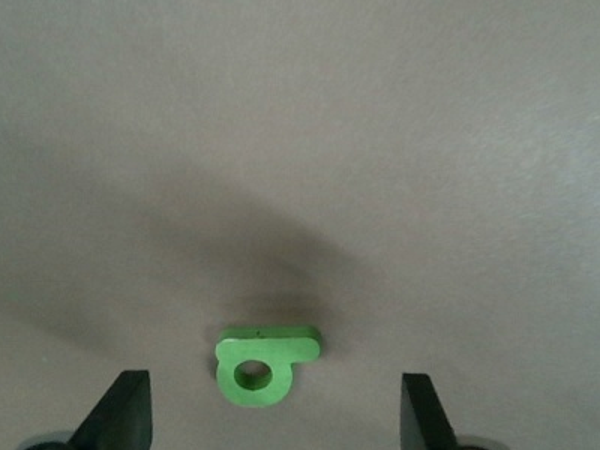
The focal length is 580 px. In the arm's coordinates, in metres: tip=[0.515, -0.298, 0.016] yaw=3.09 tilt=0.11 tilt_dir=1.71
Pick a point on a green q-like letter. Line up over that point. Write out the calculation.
Green q-like letter: pixel (258, 362)
Spot straight below the gripper: (276, 386)
Offset right in the picture ≈ -0.005 m
Offset up in the picture ≈ 0.005 m
Picture right, in the arm's axes = (cos(yaw), sin(yaw)) = (cos(3.09), sin(3.09)) = (-0.999, 0.052)
Picture up, in the arm's axes = (-sin(yaw), cos(yaw)) = (-0.052, -0.999)
Move = offset right * picture right + offset up * picture up = -0.005 * (-0.999, 0.052) + 0.005 * (-0.052, -0.999) = (0.005, -0.005) m
New position = tip + move = (0.515, -0.298) + (0.005, -0.005) = (0.520, -0.303) m
Distance to move = sqrt(0.005^2 + (-0.005)^2) = 0.007 m
Lined up already (within 0.02 m)? 0.007 < 0.02, so yes
